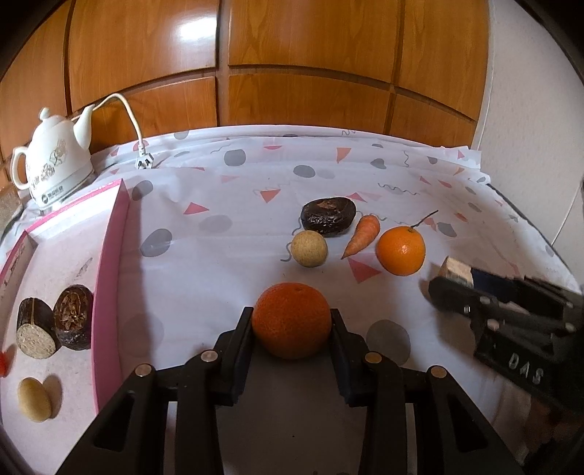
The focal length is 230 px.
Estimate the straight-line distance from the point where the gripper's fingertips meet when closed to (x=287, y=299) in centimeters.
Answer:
3.6

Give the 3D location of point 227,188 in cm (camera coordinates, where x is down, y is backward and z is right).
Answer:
(-7.6, -24.2, -7.1)

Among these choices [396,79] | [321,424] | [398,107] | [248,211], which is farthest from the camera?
[398,107]

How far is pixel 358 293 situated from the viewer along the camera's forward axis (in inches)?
5.64

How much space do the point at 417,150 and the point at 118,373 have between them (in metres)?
0.629

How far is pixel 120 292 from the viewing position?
0.122m

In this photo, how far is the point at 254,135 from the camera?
389 millimetres

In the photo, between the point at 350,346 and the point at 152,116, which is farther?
the point at 152,116

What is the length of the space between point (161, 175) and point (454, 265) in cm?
31.5

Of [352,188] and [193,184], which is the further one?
[352,188]

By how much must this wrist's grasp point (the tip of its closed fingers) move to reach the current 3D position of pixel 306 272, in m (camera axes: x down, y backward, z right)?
(-0.023, -0.024, 0.012)

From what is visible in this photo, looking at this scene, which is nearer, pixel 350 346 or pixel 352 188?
pixel 350 346

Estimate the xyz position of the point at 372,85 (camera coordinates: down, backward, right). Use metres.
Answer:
(-0.375, -0.369, 0.183)

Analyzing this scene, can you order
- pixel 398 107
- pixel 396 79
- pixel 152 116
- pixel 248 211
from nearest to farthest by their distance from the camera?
pixel 248 211
pixel 152 116
pixel 396 79
pixel 398 107

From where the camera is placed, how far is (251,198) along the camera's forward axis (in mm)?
228

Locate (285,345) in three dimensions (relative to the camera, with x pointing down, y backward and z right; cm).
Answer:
(4.0, -9.2, -0.2)

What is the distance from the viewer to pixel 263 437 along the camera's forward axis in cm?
7.4

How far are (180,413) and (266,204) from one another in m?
0.199

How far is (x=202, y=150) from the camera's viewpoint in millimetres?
336

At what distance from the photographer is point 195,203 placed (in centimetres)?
21.1

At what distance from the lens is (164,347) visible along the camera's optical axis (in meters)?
0.101

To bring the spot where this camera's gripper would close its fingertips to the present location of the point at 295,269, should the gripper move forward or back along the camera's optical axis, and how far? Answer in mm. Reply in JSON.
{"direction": "forward", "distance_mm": 25}

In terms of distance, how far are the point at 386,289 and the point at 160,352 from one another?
149mm

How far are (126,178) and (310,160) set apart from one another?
263 mm

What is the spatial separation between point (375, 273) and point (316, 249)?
0.049 m

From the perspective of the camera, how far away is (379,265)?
165mm

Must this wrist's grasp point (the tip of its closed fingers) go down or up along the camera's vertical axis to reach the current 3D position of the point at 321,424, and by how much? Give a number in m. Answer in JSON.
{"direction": "down", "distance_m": 0.043}
